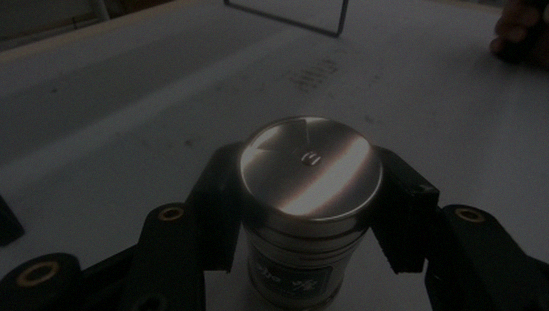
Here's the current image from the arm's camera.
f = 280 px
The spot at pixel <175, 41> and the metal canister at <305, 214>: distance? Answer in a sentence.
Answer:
distance from the spot at pixel <175, 41> to the metal canister at <305, 214> is roughly 33.8 centimeters
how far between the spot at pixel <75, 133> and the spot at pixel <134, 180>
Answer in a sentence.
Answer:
The spot at pixel <134, 180> lies at a distance from the spot at pixel <75, 133> of about 7.7 centimeters.
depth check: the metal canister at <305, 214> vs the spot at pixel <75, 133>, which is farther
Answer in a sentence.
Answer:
Measured from the camera, the farther of the metal canister at <305, 214> and the spot at pixel <75, 133> is the spot at pixel <75, 133>.
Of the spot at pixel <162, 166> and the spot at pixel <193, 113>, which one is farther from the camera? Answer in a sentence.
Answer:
Of the two, the spot at pixel <193, 113> and the spot at pixel <162, 166>, the farther is the spot at pixel <193, 113>.
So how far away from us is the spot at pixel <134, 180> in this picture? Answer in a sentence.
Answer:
From the viewpoint of this photo, the spot at pixel <134, 180> is 18.3 centimeters away.
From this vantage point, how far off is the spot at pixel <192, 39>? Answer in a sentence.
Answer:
The z-distance from the camera to the spot at pixel <192, 39> is 34.1 centimeters.
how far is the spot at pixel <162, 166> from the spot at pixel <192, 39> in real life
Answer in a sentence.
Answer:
The actual distance between the spot at pixel <192, 39> and the spot at pixel <162, 166> is close to 21.2 centimeters.
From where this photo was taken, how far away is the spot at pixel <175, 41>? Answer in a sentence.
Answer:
The spot at pixel <175, 41> is at a depth of 33.6 centimeters.
